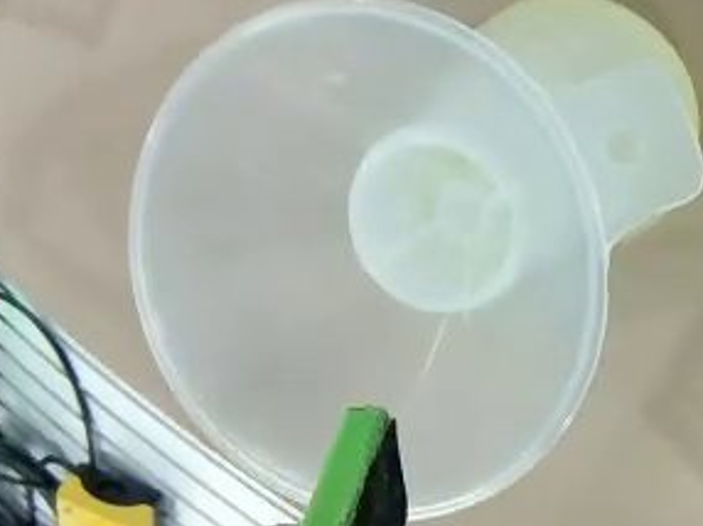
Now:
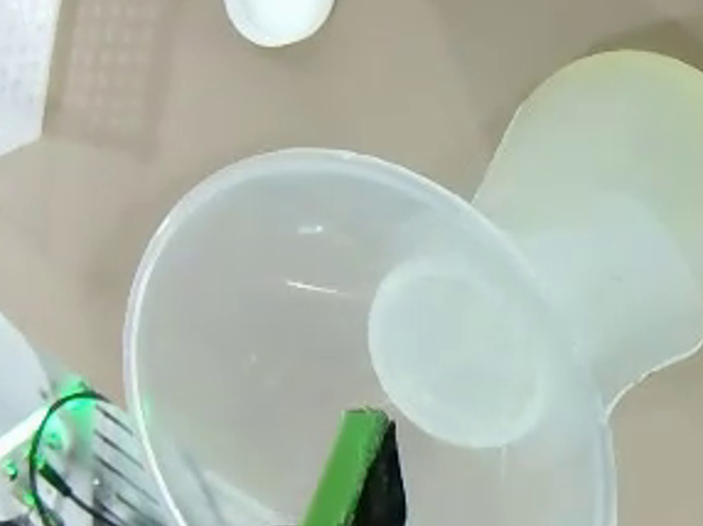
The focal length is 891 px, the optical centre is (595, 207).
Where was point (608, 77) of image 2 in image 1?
[561, 16]
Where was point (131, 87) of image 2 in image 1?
out of view
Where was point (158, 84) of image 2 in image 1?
out of view
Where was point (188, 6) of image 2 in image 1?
out of view
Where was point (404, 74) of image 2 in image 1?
out of view
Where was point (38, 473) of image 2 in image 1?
out of view
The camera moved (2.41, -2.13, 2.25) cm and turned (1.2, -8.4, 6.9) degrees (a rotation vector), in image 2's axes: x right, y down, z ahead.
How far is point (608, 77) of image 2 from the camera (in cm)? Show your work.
Match in image 1: (561, 16)
Lens distortion: small
Without the rotation = (561, 16) rotated by (-1.2, 8.4, -6.9) degrees = (670, 32)
Disparity in x = 670 - 608 = 62 px
Pixels from centre = 670 - 595 = 75 px
Depth = (focal length × move right - pixels from centre × move ahead) / disparity = (891 × 2.41 - 75 × 2.25) / 62 = (2147.31 - 168.75) / 62 = 1978.56 / 62 = 31.9 cm
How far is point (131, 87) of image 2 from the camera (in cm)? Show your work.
Match in image 1: out of view, so can't triangulate
Depth by eye ≈ 40.6 cm
